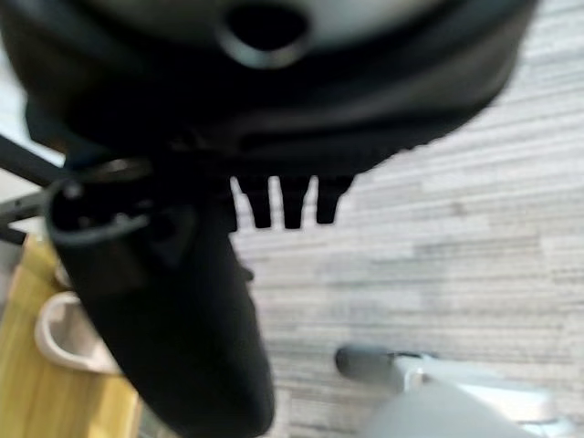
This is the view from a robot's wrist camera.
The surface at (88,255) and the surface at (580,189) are 70.3 centimeters apart.
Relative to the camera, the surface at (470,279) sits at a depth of 50.3 centimeters.
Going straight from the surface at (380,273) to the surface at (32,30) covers 58.2 centimeters.
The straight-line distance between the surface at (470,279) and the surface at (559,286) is 12.8 centimeters.
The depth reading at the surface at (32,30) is 4.7 centimeters.
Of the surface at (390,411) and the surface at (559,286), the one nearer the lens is the surface at (390,411).
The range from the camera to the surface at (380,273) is 56.5 centimeters.
